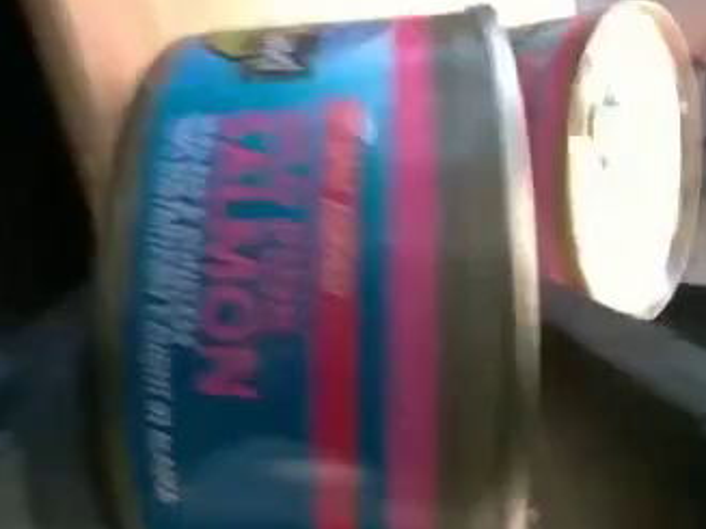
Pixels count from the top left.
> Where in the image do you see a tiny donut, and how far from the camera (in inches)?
Not visible.
